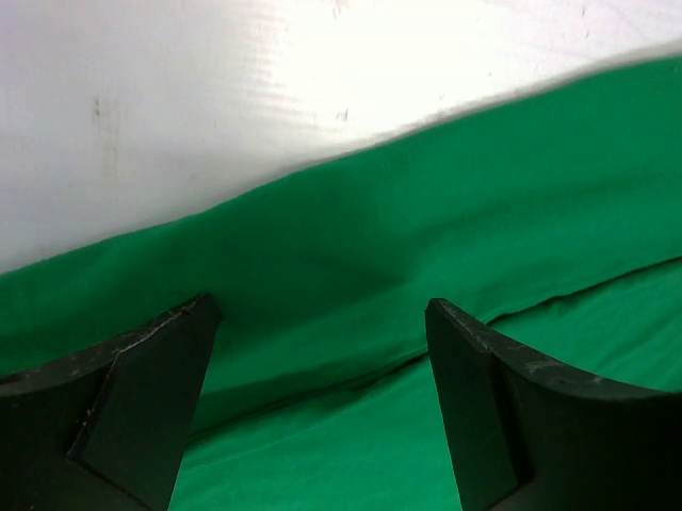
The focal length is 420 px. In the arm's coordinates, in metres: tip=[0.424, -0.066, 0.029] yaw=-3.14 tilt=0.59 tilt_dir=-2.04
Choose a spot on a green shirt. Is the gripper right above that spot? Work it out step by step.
Green shirt: pixel (480, 213)
Going straight down, the gripper lands at: (313, 299)
Error right in the image: about 0.067 m
Error up in the image: about 0.028 m
Image right, in the arm's axes = (cos(yaw), sin(yaw)) = (cos(-3.14), sin(-3.14)) = (-1.000, -0.002)
Image up, in the arm's axes = (-sin(yaw), cos(yaw)) = (0.002, -1.000)
Move = error right * image right + error up * image up = 0.067 * (-1.000, -0.002) + 0.028 * (0.002, -1.000) = (-0.067, -0.028) m
Goal = tip + move = (0.424, -0.066) + (-0.067, -0.028) = (0.357, -0.094) m
Distance to move = sqrt((-0.067)^2 + (-0.028)^2) = 0.073 m
Lined up (within 0.02 m)? 0.073 >= 0.02, so no
